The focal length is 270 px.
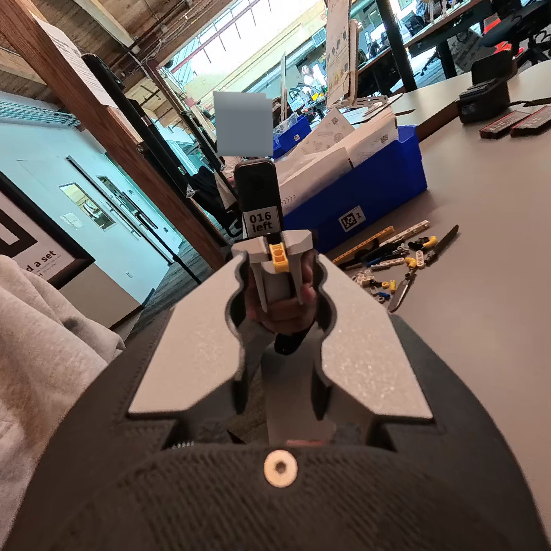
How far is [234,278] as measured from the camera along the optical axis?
0.110 meters

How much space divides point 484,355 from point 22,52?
2185mm

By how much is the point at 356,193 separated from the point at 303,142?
0.226 m

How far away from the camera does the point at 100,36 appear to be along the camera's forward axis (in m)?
4.434

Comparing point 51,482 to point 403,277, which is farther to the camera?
point 403,277

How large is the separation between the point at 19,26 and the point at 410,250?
206.0 cm

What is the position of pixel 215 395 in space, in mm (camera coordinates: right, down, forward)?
(-15, 29, 67)

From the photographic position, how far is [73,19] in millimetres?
3837

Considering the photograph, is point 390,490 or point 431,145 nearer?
point 390,490

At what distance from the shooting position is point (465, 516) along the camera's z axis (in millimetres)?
43

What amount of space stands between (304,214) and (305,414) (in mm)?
296

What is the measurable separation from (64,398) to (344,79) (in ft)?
3.986

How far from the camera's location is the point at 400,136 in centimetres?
44.8

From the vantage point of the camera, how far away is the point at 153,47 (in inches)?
197.73

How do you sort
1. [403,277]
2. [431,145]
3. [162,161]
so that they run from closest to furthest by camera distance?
[403,277], [431,145], [162,161]

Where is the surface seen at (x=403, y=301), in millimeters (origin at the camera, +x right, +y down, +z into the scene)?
(142, 29, 299)

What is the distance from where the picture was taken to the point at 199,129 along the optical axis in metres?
1.392

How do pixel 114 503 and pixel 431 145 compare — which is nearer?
pixel 114 503

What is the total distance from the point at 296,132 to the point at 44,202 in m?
3.577

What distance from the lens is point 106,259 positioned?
4.074 metres

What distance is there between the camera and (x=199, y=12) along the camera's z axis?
4925 millimetres

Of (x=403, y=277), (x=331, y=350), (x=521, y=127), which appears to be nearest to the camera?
(x=331, y=350)

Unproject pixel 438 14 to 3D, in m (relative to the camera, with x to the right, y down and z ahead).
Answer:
(1.302, -2.078, 2.174)
